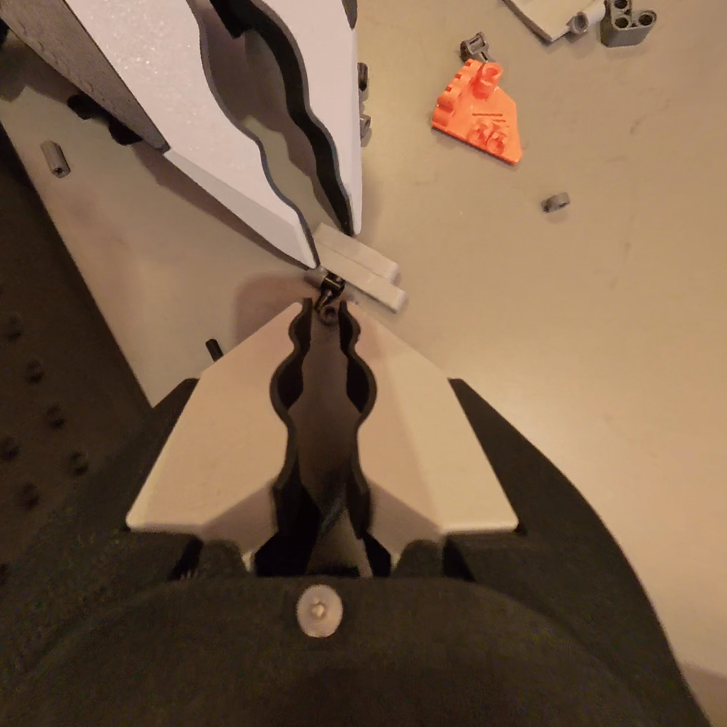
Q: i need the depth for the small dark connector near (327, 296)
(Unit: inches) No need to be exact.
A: 6
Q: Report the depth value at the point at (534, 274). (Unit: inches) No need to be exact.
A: 6
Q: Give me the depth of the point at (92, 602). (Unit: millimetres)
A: 52
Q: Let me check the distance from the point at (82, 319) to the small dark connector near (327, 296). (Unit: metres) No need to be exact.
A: 0.11
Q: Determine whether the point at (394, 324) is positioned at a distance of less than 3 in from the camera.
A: no
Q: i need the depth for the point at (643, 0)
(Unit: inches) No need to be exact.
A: 6
